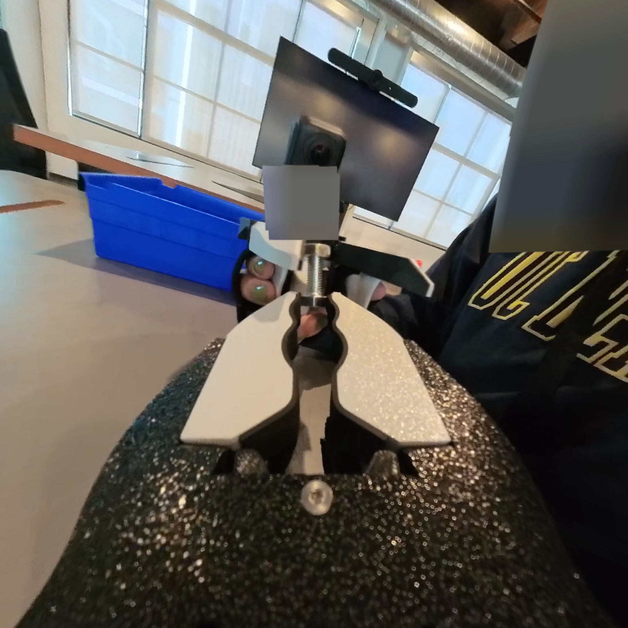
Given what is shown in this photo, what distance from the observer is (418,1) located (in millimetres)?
2592

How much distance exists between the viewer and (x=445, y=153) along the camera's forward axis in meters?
3.849

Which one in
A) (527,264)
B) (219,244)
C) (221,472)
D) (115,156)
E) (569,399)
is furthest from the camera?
(115,156)

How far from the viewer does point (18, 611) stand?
97mm

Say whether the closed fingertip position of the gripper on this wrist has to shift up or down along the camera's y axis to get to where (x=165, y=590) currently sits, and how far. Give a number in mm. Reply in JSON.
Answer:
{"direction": "down", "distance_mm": 50}

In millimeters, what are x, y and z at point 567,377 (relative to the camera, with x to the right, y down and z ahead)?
(173, 44, 179)

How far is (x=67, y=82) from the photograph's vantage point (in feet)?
9.573

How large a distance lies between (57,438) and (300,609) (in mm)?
188

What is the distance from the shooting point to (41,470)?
0.448ft

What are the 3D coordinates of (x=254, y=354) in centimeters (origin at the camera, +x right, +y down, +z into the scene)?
(-2.0, 1.4, 8.8)

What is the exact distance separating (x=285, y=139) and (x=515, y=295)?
2776mm

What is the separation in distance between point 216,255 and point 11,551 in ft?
1.049

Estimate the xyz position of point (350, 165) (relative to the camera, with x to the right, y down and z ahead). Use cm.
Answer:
(36.5, -149.8, 266.2)

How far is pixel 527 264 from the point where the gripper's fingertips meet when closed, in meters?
0.215

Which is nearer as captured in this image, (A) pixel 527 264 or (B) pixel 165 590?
(B) pixel 165 590

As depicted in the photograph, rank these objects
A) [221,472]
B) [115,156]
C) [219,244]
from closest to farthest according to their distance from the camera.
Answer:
[221,472] < [219,244] < [115,156]

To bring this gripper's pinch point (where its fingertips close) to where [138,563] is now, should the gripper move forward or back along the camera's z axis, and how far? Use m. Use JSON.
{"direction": "back", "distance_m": 0.102}

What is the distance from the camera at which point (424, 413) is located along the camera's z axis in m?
0.069

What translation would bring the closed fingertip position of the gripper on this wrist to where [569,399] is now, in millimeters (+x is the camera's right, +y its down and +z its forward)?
(165, 64, 26)

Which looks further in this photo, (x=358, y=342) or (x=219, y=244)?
(x=219, y=244)

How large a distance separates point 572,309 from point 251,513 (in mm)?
253

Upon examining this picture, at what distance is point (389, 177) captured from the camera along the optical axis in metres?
2.790

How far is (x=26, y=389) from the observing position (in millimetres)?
171

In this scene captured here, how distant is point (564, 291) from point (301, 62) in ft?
9.635

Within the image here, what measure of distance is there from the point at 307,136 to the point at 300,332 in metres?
0.150

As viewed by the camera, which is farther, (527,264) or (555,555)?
(527,264)

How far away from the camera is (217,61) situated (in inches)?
122.34
